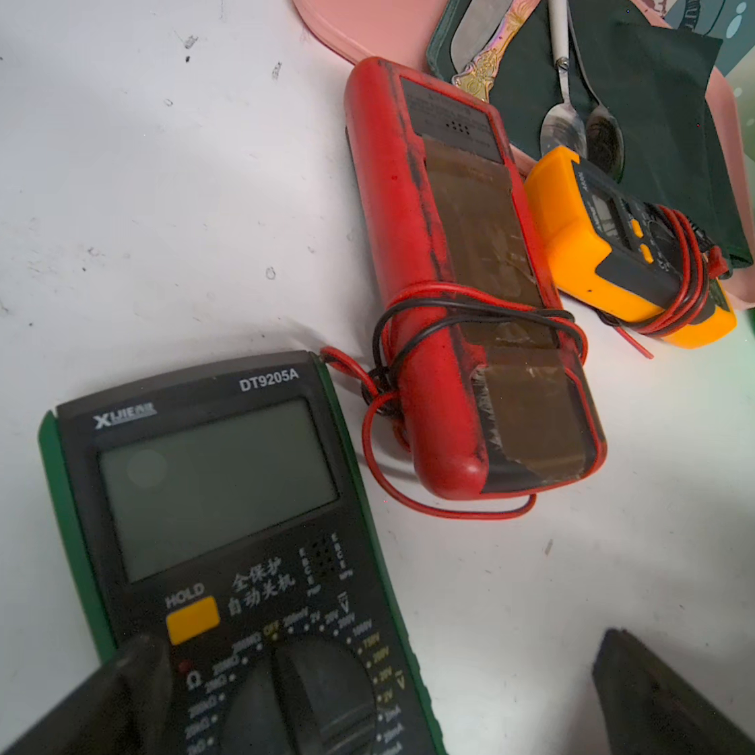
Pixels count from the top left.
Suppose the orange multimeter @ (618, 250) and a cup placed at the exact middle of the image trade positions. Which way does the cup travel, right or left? right
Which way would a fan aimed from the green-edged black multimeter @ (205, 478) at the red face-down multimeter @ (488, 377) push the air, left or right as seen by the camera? right
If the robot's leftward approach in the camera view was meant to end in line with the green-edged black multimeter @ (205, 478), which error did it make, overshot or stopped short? stopped short
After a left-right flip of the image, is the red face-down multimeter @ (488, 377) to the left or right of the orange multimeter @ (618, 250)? right
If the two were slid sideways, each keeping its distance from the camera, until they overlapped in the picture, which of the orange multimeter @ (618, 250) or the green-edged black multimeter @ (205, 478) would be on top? the green-edged black multimeter
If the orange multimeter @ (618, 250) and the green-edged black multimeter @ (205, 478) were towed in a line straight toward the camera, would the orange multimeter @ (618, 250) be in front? no
